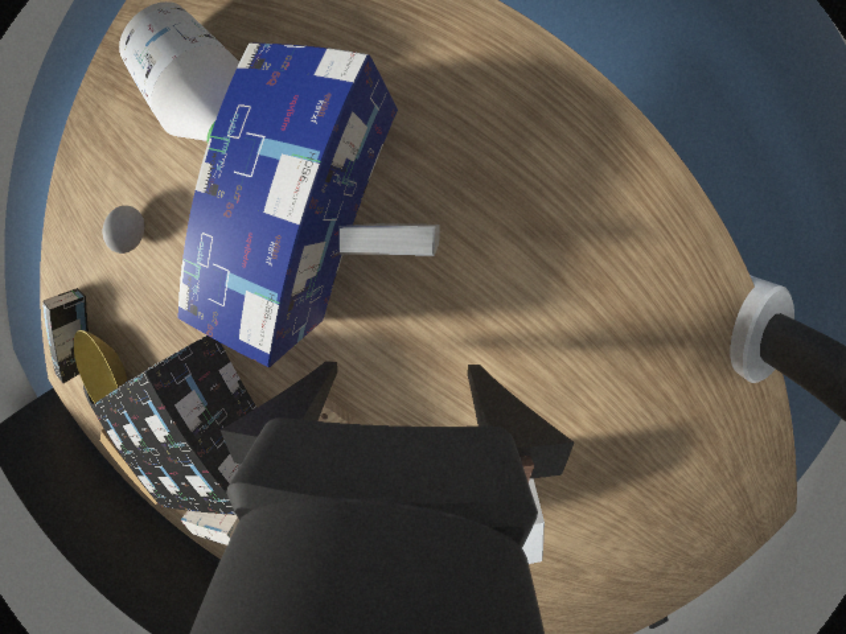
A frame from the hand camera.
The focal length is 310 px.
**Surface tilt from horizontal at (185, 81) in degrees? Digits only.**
32

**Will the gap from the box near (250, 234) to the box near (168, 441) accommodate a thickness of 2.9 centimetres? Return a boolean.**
True

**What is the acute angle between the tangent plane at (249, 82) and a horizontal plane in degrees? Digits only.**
0

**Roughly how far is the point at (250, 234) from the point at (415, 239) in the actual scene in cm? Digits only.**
6.7

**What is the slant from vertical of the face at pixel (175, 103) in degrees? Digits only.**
58

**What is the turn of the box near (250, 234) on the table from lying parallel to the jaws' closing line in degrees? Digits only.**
70

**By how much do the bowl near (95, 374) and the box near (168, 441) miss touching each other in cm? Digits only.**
0.9

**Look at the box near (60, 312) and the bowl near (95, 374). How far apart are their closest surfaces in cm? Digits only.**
0.7

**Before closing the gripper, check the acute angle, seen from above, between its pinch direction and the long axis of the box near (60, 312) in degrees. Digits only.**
68

